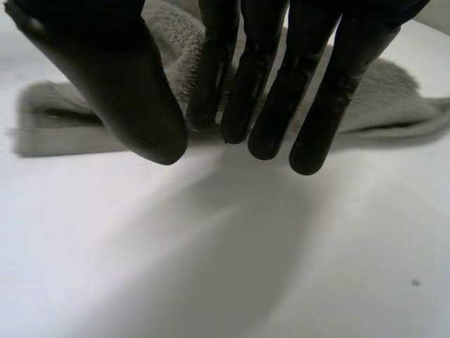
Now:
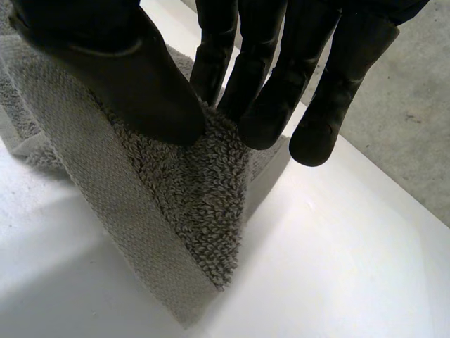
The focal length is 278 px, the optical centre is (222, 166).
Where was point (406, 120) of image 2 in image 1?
out of view
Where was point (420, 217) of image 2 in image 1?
out of view
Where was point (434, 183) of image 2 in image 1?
out of view
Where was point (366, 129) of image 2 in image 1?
out of view
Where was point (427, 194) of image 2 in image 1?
out of view
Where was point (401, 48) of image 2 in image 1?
out of view
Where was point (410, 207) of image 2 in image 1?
out of view
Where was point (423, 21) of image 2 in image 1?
out of view
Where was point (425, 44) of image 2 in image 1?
out of view
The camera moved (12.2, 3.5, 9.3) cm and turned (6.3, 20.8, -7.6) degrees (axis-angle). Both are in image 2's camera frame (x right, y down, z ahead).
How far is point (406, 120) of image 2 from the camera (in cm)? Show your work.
Same point in image 1: out of view, so can't triangulate
Depth ~ 52.3 cm
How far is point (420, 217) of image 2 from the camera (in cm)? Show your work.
Same point in image 1: out of view, so can't triangulate
Depth ~ 46.8 cm
